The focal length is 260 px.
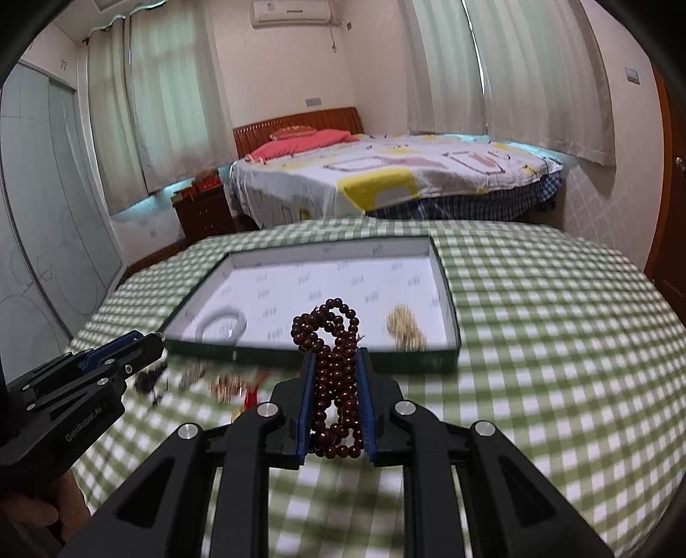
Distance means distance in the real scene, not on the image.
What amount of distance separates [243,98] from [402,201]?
90.85 inches

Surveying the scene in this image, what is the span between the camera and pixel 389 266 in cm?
34.9

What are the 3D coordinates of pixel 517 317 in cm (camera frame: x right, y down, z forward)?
(19.7, 2.4, 23.1)

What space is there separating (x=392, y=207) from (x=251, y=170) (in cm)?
116.7

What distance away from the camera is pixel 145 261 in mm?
2075

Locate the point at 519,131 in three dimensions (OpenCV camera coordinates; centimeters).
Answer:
(108.7, -95.3, 102.1)

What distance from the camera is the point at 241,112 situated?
6.358 feet

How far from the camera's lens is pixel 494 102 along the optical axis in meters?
1.06

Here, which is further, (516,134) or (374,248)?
(516,134)

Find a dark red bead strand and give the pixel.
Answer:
[335,365]

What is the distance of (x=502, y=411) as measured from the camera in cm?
15.8

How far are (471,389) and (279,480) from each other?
163mm

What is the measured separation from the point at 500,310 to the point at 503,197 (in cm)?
82.0

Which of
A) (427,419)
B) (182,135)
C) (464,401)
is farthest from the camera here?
(182,135)

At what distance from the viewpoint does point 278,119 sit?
209.2cm

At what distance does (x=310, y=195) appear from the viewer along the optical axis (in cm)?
67.8

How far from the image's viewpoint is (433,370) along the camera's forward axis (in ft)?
0.66

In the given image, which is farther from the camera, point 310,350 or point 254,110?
point 254,110
